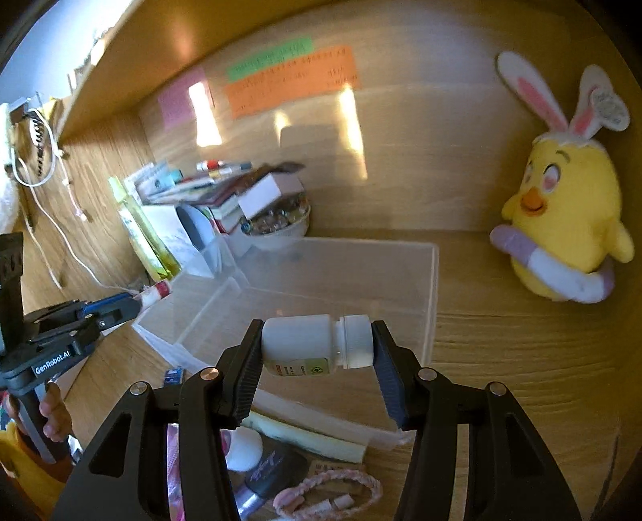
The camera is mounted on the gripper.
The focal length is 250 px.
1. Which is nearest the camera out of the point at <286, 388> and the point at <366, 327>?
The point at <366, 327>.
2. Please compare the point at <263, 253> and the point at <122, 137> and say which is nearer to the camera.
The point at <263, 253>.
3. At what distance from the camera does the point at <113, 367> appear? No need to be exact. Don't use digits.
Twenty-five centimetres.
